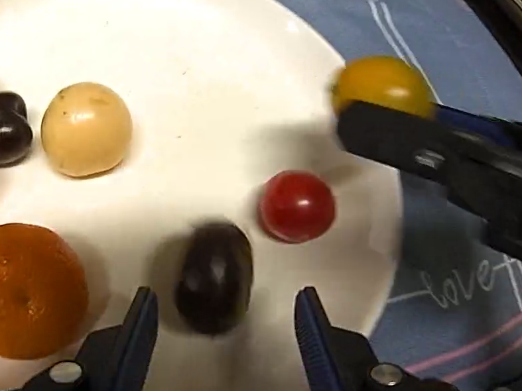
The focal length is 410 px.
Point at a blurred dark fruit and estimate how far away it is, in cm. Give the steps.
Position in the image: (213, 279)
Opposite edges: (202, 334), (229, 222)
Size in pixels = sqrt((229 - 202)^2 + (334 - 222)^2) = 115 px
Real size ≈ 3.8 cm
Distance = focal length * real size / size in pixels = 410 * 3.8 / 115 = 13.5 cm
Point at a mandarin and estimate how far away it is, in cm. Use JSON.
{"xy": [20, 290], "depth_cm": 10.7}
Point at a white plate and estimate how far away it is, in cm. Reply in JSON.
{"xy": [197, 24], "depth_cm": 21.9}
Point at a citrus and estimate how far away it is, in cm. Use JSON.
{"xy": [383, 83], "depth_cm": 13.0}
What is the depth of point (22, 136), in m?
0.15
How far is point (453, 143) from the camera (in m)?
0.10
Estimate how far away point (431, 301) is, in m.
0.19
